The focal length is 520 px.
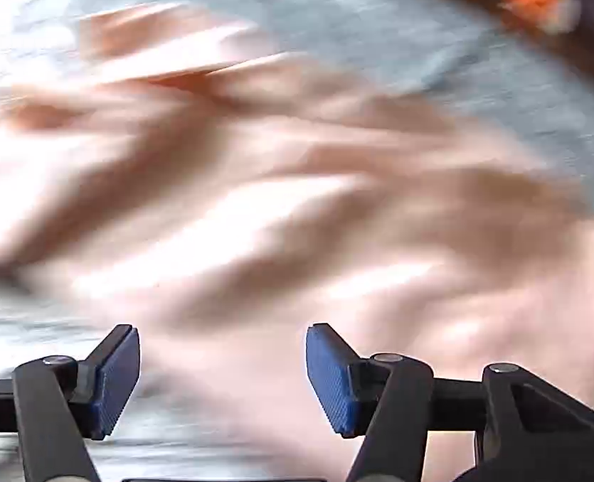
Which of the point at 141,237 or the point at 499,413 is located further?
the point at 141,237

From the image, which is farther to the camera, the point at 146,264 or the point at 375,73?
the point at 375,73

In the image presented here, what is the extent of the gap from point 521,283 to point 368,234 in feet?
0.284

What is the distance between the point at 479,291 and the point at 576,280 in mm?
71

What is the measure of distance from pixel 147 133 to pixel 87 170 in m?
0.040

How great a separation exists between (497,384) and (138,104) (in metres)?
0.246

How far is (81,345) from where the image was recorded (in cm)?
18.5

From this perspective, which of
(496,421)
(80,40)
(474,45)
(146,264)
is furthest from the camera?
(474,45)

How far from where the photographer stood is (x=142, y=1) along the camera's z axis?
355mm

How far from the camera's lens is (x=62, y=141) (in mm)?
246

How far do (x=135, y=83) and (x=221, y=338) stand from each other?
6.59 inches

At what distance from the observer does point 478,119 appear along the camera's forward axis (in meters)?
0.354

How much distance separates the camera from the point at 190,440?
0.575 feet

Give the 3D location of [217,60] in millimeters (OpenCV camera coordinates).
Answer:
(-48, -112, 314)

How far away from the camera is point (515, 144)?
0.344 m

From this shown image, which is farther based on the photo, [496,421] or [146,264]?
[146,264]

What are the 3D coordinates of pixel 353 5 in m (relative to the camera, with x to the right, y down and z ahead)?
(0.053, -0.201, 0.423)

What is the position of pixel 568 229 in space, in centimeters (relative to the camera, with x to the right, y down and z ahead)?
(16.8, -0.5, 29.5)

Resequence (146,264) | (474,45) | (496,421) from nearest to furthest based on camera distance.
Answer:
(496,421) → (146,264) → (474,45)

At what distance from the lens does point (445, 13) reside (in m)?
0.461

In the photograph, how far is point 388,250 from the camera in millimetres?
247

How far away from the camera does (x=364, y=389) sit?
3.81 inches

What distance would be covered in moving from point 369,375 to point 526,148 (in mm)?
300
